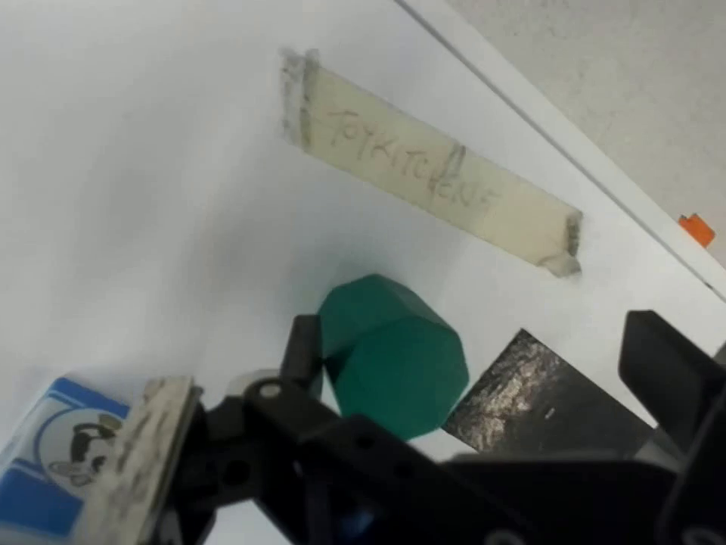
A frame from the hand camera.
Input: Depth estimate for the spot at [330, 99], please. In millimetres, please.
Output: 170 mm or so.
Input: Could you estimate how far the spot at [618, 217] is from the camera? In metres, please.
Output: Roughly 0.207 m from the viewpoint.
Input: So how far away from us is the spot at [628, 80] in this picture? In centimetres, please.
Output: It's roughly 108.8 cm from the lens.
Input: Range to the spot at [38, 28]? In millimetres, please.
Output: Close to 147 mm.
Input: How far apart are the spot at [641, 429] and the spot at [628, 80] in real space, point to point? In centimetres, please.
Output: Looks like 104.5 cm.
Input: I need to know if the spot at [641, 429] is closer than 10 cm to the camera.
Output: No.
